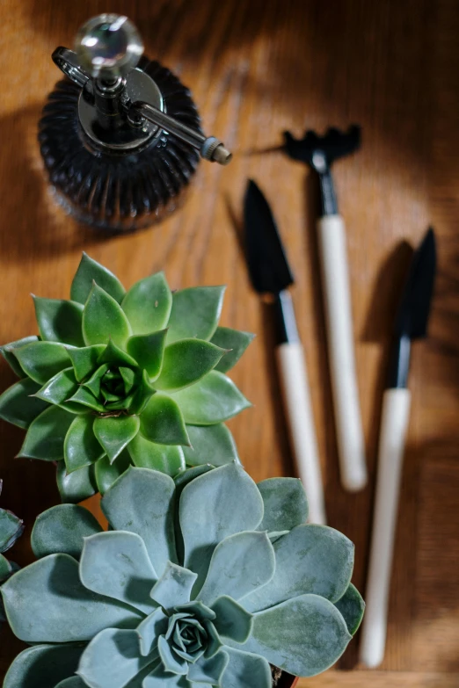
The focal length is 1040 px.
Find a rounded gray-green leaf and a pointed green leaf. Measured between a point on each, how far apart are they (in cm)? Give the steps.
Rounded gray-green leaf: pixel (307, 567), depth ≈ 36.2 cm
Pointed green leaf: pixel (300, 635), depth ≈ 35.5 cm
Offset in the image plane ≈ 2.2 cm
Depth offset = 36.2 − 35.5 = 0.7 cm
Distance = √(offset in the image plane² + depth offset²) = √(2.2² + 0.7²) = 2.3 cm
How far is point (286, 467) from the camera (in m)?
0.48
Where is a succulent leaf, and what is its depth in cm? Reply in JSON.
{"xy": [223, 509], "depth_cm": 35.7}
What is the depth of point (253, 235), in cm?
48.2
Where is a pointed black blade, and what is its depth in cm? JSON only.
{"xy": [264, 244], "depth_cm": 48.2}
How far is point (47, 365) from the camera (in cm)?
38.2
